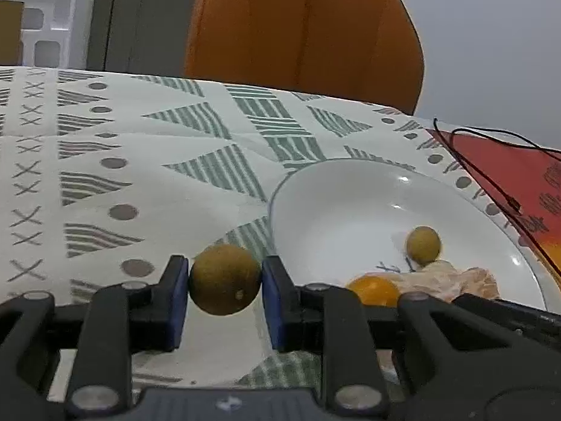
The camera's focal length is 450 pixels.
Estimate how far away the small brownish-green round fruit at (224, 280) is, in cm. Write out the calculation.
Real size ~ 2.2 cm
Edge pixels: (224, 244), (224, 315)
Apparent size = 315 - 244 = 71 px
Distance from the camera = focal length * real size / apparent size = 450 * 2.2 / 71 = 13.9 cm
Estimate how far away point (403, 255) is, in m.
0.31
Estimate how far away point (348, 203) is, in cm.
32.4
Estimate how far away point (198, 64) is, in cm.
63.1
